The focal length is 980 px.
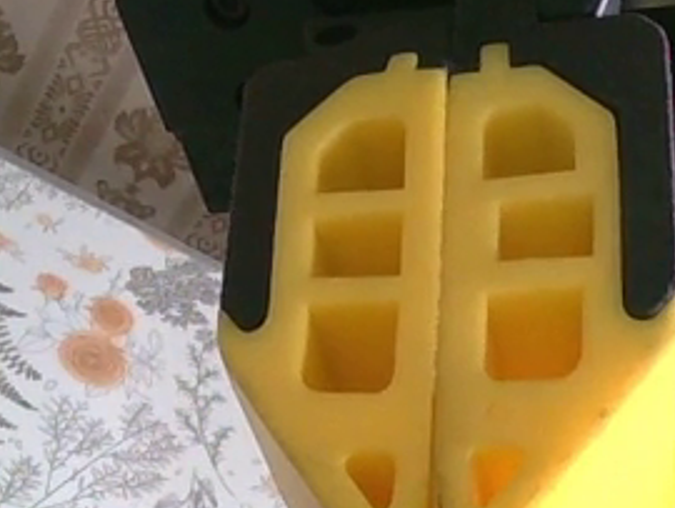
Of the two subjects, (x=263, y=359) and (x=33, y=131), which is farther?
(x=33, y=131)

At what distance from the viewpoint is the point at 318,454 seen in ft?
0.321

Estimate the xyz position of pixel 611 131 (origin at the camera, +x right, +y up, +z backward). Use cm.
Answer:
(3.0, 1.4, -10.6)

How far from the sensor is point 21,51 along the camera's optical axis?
702 mm

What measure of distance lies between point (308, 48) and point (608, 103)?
0.045 m

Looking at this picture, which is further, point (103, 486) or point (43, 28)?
point (43, 28)

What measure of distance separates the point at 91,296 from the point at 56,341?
0.049 metres

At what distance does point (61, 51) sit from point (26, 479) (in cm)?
32.7

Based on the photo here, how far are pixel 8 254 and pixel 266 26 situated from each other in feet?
1.637

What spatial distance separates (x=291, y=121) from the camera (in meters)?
0.120

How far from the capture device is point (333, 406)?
0.328ft

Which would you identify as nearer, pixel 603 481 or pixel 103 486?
pixel 603 481

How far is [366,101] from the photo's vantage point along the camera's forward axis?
4.61 inches

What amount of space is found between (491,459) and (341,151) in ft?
0.138

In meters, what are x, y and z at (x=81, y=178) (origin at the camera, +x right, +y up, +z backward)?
(-0.192, 0.056, -0.757)

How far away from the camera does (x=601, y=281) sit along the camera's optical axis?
0.321 ft

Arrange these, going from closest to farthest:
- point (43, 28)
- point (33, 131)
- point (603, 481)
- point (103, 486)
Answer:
point (603, 481)
point (103, 486)
point (43, 28)
point (33, 131)

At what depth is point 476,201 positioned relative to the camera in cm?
10.7

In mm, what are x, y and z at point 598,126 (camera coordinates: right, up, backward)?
(29, 14, -107)

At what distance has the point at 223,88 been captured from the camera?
14.7cm

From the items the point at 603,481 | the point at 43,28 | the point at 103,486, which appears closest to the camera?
the point at 603,481

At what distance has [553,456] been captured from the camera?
91mm

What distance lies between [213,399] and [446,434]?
0.523 metres
